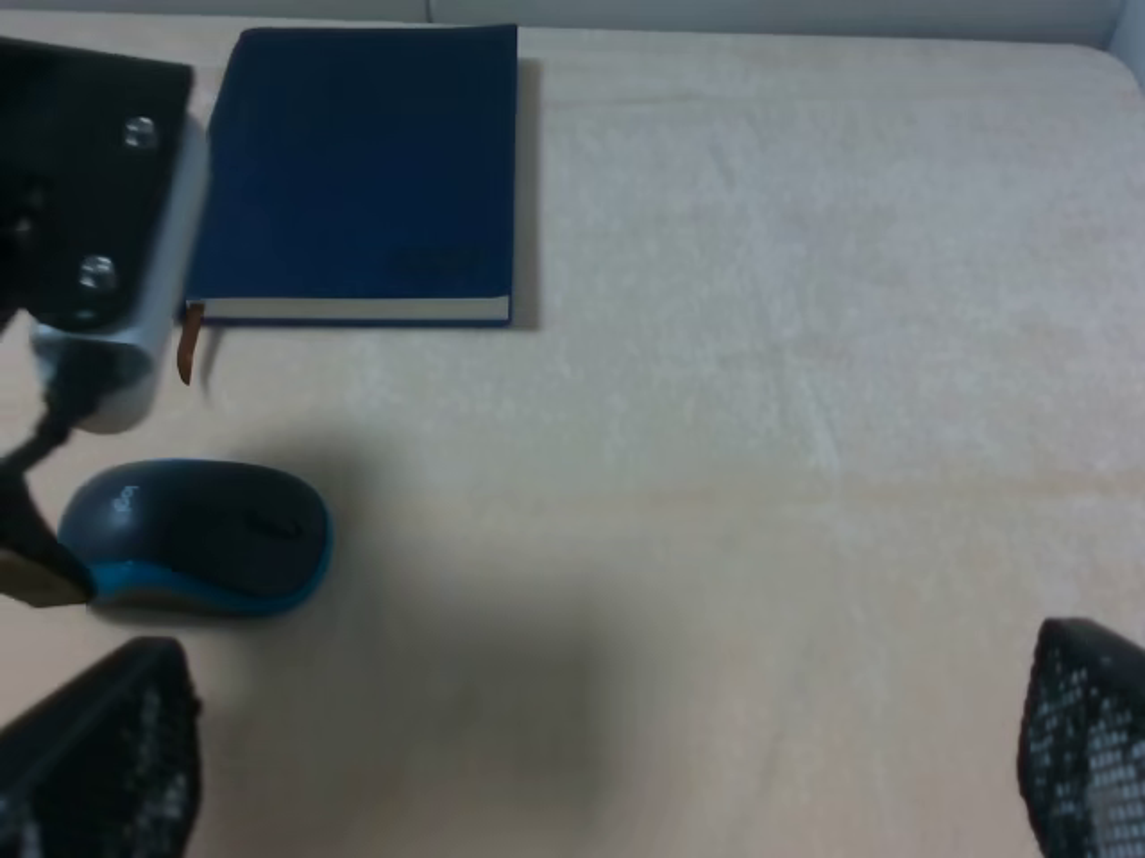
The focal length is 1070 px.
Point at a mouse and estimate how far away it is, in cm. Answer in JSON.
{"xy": [172, 535], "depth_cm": 37.1}
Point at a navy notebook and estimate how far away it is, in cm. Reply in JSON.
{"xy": [364, 143], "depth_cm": 54.2}
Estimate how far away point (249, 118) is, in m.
0.554
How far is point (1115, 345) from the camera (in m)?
0.496
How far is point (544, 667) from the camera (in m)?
0.391
